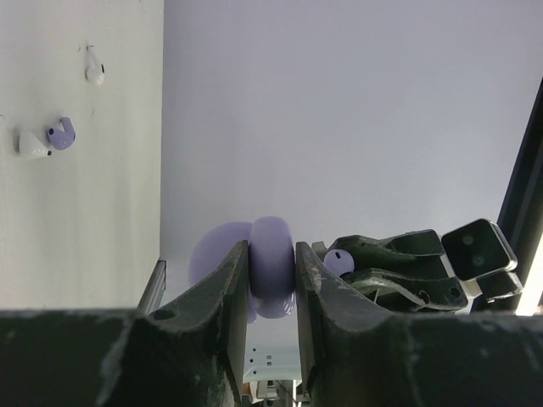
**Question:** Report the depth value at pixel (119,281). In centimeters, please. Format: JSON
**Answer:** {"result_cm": 43.3}

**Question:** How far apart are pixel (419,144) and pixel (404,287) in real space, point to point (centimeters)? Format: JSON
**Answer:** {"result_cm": 71.6}

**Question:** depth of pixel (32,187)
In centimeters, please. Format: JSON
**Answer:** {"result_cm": 21.5}

